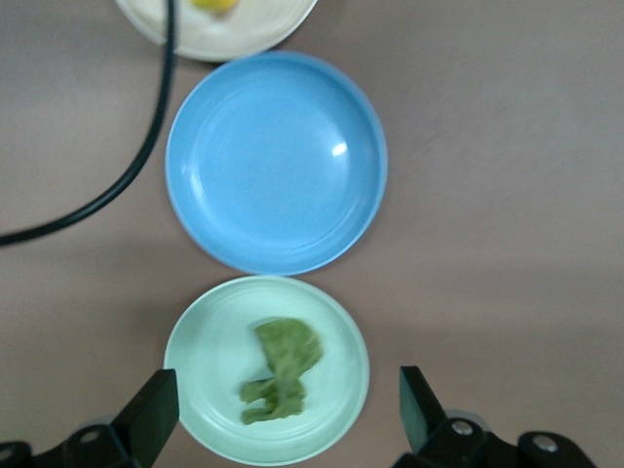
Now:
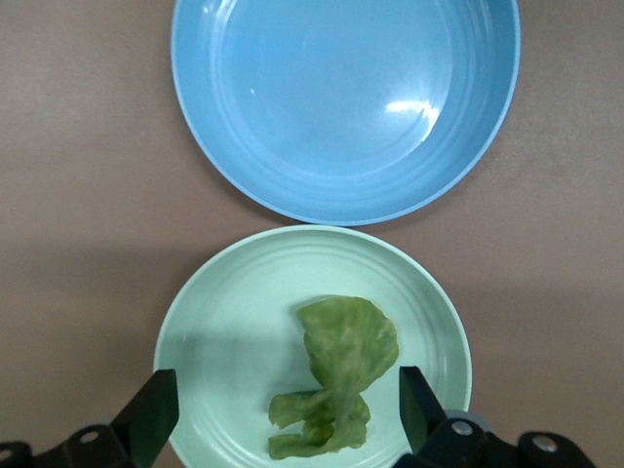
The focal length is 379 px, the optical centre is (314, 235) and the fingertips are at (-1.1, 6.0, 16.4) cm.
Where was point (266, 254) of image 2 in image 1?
[232, 293]
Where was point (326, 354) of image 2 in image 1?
[272, 356]
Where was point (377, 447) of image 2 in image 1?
[314, 414]
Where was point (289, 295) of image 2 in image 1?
[250, 318]
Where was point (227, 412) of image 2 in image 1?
[213, 395]
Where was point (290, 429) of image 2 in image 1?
[254, 404]
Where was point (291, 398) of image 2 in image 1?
[252, 384]
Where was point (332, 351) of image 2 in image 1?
[275, 354]
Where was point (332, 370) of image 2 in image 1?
[276, 366]
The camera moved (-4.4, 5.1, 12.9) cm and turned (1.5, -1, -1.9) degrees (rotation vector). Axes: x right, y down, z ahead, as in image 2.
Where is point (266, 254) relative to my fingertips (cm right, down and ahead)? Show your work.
In image 1: (232, 293)
Lens distortion: small
Without the rotation = (232, 293) rotated by (-1.5, 1, 1.9) degrees = (237, 300)
Shift in y = 300 - 254 = 46 px
Pixels from centre = 300 - 235 = 65 px
Depth = (focal length * move down - pixels from centre * move ahead) / shift = (379 * 5.1 - 65 * 12.9) / 46 = (1932.9 - 838.5) / 46 = 1094.4 / 46 = 23.8 cm
Right of the camera = (x - centre x) * depth / focal length = (266 - 314) * 23.8 / 379 = -3.0 cm
Down from the camera = (y - centre y) * depth / focal length = (254 - 235) * 23.8 / 379 = 1.2 cm
Offset = (right, down, depth) - fingertips = (-3.0, 1.2, 23.8) - (-1.1, 6.0, 16.4) = (-1.9, -4.8, 7.4) cm
Would closing now pinch that exact spot? no
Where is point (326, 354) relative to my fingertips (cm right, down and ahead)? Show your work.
In image 1: (272, 356)
Lens distortion: small
Without the rotation = (272, 356) rotated by (-1.5, 1, 1.9) degrees = (274, 365)
Shift in x = 274 - 326 = -52 px
Pixels from centre = 274 - 314 = -40 px
Depth = (focal length * move right - pixels from centre * move ahead) / shift = (379 * (-4.4) - (-40) * 12.9) / (-52) = (-1667.6 - (-516)) / (-52) = -1151.6 / (-52) = 22.1 cm
Right of the camera = (x - centre x) * depth / focal length = (326 - 314) * 22.1 / 379 = 0.7 cm
Down from the camera = (y - centre y) * depth / focal length = (354 - 235) * 22.1 / 379 = 6.9 cm
Offset = (right, down, depth) - fingertips = (0.7, 6.9, 22.1) - (-1.1, 6.0, 16.4) = (1.8, 0.9, 5.7) cm
Would closing now pinch that exact spot? no
